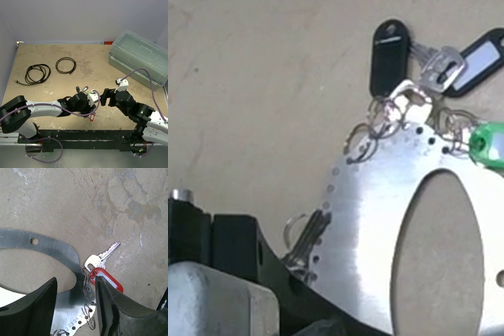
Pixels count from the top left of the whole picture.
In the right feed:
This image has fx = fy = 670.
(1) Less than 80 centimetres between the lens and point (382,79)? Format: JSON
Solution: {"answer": true}
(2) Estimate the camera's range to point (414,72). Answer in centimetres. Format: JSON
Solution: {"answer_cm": 37.0}
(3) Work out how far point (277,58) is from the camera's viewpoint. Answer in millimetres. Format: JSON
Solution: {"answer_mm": 429}
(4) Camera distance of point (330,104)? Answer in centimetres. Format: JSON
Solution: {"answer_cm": 39.6}
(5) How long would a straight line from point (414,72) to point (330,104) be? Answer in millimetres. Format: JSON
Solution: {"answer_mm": 54}
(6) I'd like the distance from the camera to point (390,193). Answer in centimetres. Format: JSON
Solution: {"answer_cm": 35.4}
